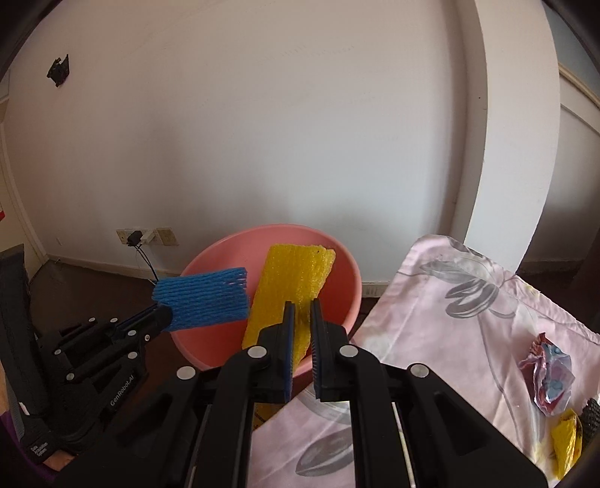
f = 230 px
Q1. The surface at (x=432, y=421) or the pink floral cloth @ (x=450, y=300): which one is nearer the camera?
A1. the surface at (x=432, y=421)

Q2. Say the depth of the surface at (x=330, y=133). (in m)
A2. 0.518 m

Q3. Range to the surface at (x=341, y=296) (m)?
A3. 0.268 m

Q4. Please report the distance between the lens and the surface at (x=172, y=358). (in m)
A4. 0.729 m

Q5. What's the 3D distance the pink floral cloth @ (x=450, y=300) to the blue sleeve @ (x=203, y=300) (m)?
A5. 0.270 m

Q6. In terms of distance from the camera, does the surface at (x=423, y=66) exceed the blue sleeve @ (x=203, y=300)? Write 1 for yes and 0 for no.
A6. 1

